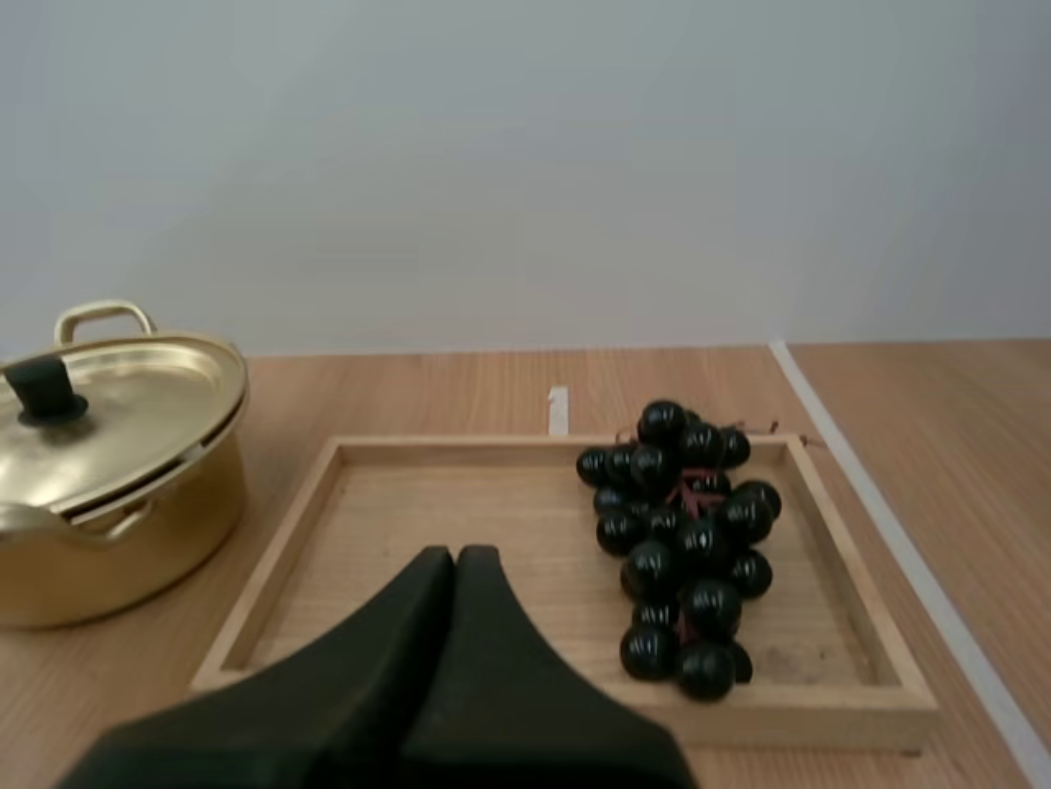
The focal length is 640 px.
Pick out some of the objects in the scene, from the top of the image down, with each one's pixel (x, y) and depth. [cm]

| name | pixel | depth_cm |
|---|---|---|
| gold metal pot | [122, 469] | 26.6 |
| black grape bunch | [667, 503] | 28.2 |
| wooden tray | [833, 668] | 24.3 |

